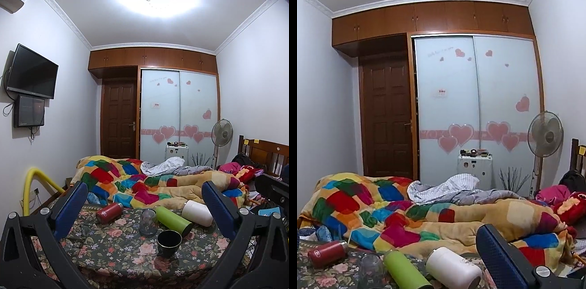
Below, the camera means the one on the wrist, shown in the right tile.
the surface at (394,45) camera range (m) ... 2.61
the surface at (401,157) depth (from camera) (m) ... 3.06
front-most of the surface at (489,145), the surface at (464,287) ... surface at (464,287)
